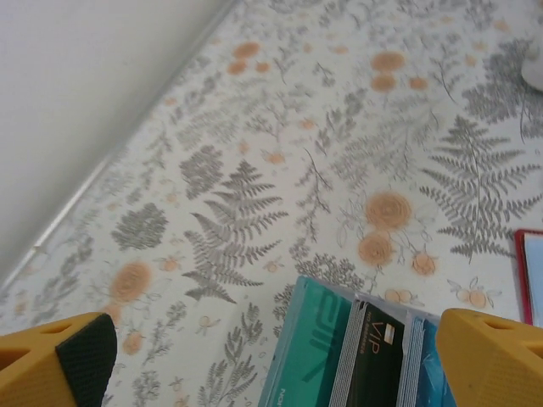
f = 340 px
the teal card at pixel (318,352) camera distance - 0.202 metres
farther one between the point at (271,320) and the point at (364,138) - The point at (364,138)
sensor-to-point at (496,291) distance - 0.250 metres
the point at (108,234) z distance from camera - 0.358 metres
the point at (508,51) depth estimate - 0.381 metres
